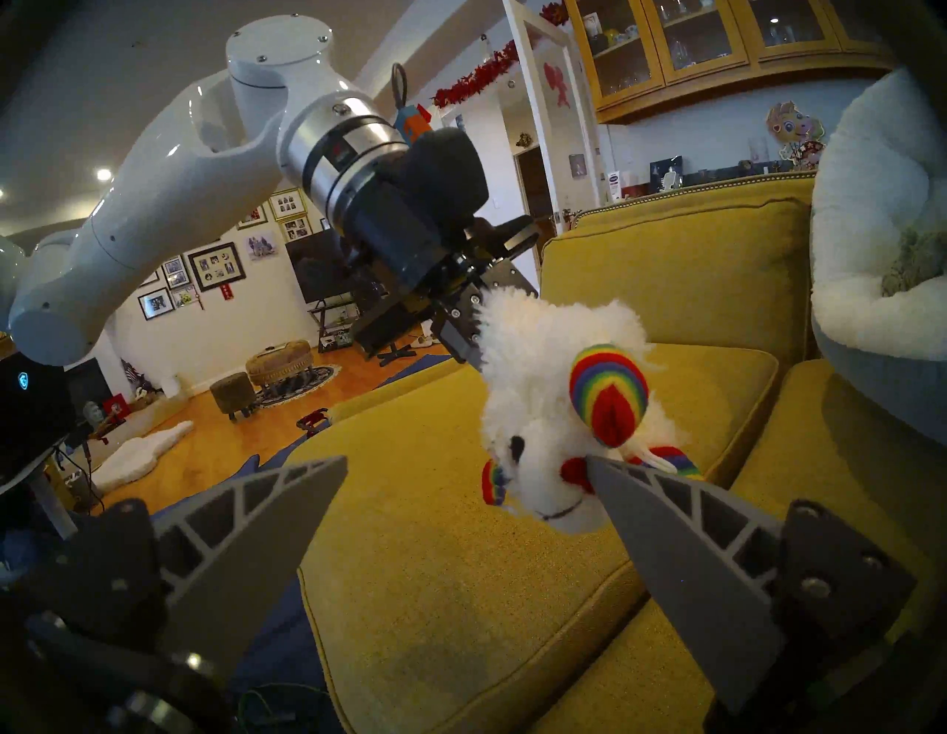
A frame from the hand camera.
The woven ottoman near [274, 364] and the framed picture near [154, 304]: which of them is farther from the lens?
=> the framed picture
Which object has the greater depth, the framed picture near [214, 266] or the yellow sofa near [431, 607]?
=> the framed picture
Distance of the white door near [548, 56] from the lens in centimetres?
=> 175.2 centimetres
